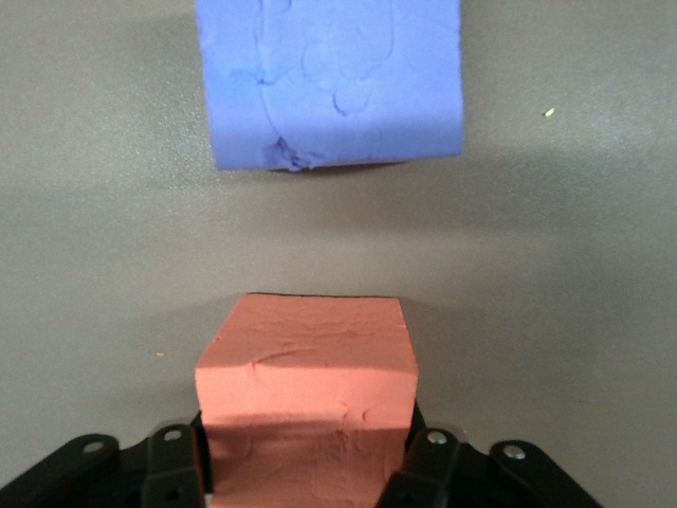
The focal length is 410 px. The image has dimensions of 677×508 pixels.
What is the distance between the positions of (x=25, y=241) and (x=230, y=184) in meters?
0.086

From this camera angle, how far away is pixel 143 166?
156 millimetres

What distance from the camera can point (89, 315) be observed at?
169 mm

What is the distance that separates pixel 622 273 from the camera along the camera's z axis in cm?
16.6

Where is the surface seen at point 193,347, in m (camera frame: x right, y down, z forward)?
(-0.063, 0.038, 0.173)

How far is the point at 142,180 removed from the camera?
0.158 meters

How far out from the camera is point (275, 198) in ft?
0.523

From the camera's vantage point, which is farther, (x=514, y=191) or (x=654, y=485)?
(x=654, y=485)

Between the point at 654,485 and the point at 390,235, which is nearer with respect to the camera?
the point at 390,235

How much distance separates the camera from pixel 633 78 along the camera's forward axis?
15.0 centimetres

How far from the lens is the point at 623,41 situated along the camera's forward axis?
0.147 m

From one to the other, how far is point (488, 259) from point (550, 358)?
0.172 feet

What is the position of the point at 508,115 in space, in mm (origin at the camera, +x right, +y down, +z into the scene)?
(62, -53, 153)

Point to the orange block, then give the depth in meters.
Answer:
[307,407], 0.114 meters

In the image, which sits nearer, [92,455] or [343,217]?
[92,455]

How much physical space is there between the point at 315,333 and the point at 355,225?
49 mm

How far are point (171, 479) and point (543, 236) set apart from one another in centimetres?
15.0

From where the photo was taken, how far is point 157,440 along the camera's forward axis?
0.112 metres
